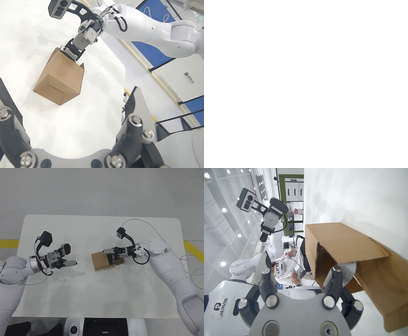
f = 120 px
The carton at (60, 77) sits 22.8 centimetres from the camera.
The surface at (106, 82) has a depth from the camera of 53.4 centimetres.
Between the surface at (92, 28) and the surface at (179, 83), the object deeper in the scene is the surface at (179, 83).
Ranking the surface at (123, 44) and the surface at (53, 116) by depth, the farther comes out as the surface at (123, 44).
